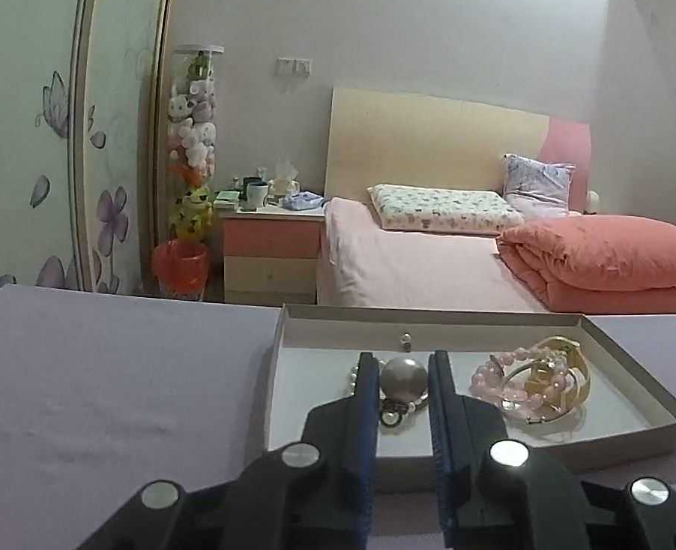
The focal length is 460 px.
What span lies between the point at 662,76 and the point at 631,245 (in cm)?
191.1

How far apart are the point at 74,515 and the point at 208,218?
1961mm

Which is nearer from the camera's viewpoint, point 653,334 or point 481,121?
point 653,334

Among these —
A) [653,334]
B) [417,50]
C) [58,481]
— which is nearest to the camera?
[58,481]

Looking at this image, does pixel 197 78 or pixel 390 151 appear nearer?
pixel 197 78

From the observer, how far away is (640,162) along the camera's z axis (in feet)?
7.849

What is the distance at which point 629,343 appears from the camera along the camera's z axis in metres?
0.470

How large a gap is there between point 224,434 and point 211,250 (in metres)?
1.917

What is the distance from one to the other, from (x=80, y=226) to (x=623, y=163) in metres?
2.862

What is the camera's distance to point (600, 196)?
2.448 meters

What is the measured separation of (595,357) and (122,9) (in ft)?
6.169

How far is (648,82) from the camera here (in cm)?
221.8

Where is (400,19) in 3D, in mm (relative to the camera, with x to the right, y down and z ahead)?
(281, -1283, 2049)

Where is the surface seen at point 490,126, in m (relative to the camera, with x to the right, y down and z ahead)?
(0.780, -0.774, 2.213)

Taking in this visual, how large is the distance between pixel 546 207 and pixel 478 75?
784mm

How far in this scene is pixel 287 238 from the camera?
2031 millimetres

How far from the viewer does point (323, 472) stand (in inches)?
3.10

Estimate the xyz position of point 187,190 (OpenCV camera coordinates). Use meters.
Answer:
(-0.721, -0.390, 2.084)

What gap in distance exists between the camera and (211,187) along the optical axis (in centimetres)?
224.3

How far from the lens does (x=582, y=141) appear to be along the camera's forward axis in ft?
7.439

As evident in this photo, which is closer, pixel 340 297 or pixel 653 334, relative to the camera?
pixel 653 334

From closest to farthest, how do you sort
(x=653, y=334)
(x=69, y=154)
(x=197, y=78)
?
(x=653, y=334), (x=69, y=154), (x=197, y=78)

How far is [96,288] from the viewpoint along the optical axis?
5.118 ft
